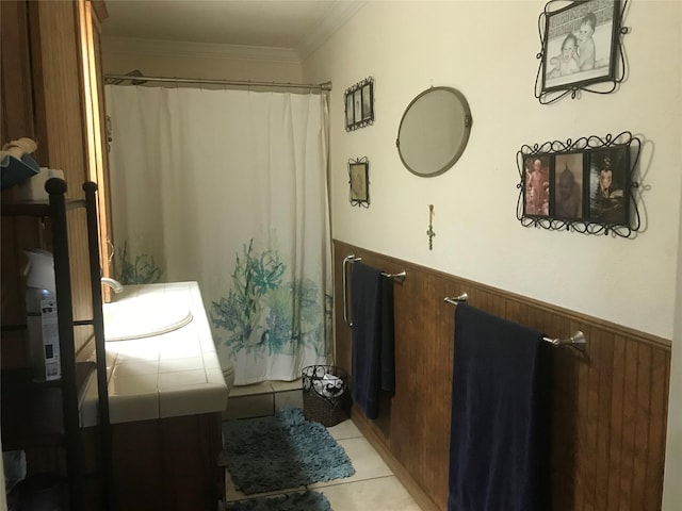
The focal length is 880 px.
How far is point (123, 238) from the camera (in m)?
4.113
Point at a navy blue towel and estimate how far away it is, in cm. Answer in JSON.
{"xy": [371, 338], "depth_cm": 360.3}
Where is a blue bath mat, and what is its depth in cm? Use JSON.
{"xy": [280, 452], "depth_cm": 382.7}
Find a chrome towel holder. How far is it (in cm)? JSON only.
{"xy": [570, 341], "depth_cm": 244.1}
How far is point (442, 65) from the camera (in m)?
3.039
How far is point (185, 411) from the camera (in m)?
2.297
